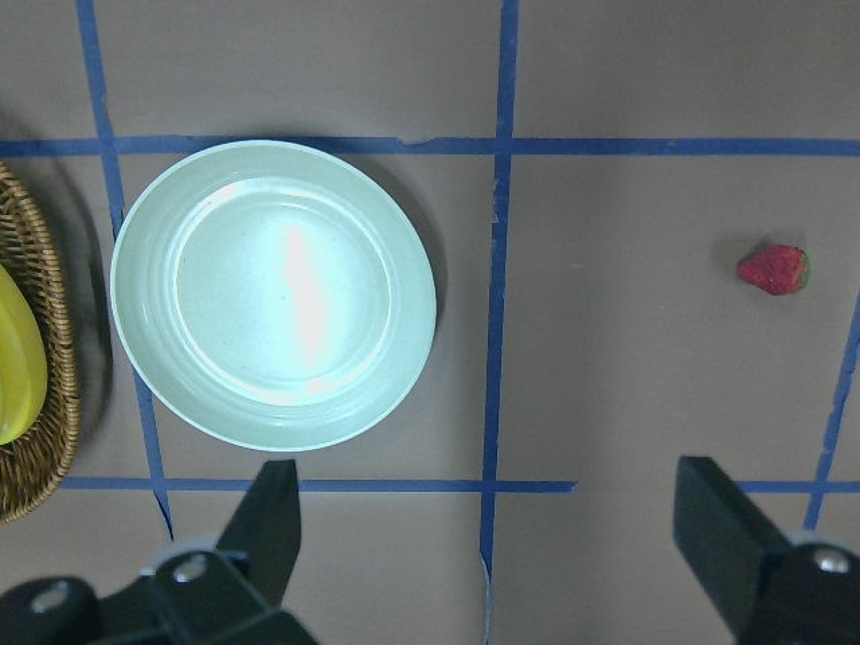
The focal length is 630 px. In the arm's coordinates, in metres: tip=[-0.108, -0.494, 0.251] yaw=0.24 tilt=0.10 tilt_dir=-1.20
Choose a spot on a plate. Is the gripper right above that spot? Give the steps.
Plate: at (273, 296)
Going straight down, the gripper lands at: (461, 264)
Error right in the picture ≈ -0.119 m
Error up in the picture ≈ -0.017 m
Picture right, in the arm's axes = (cos(yaw), sin(yaw)) = (cos(0.24), sin(0.24)) = (0.971, 0.238)
Picture up, in the arm's axes = (-sin(yaw), cos(yaw)) = (-0.238, 0.971)
Move = error right * picture right + error up * picture up = -0.119 * (0.971, 0.238) + (-0.017) * (-0.238, 0.971) = (-0.112, -0.045) m
Target = tip + move = (-0.108, -0.494) + (-0.112, -0.045) = (-0.220, -0.539) m
Length of the move = sqrt((-0.112)^2 + (-0.045)^2) = 0.121 m
Lined up (within 0.02 m)? 0.121 >= 0.02, so no
